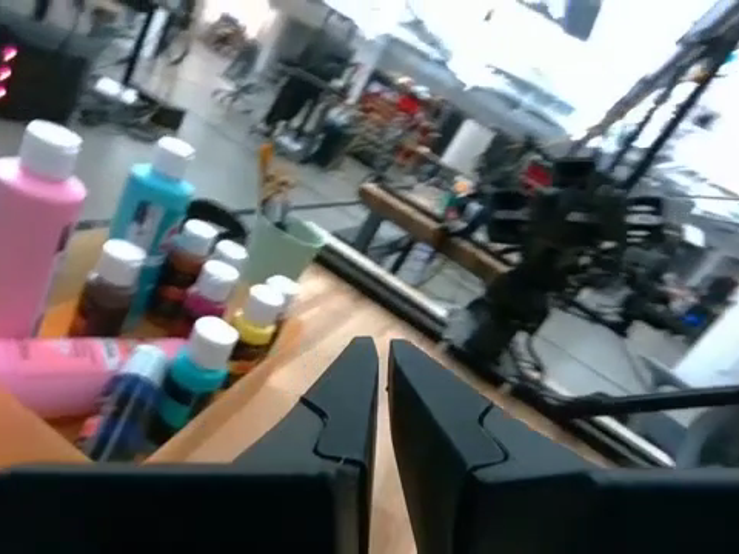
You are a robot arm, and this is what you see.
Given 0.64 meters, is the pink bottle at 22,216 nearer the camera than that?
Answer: Yes.
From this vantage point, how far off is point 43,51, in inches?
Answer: 105.3 inches.
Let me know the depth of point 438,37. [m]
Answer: 3.795 meters.
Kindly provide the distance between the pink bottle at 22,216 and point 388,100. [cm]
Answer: 394.3 centimeters.
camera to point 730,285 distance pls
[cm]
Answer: 369.7 centimeters.
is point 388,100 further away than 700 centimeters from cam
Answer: No.
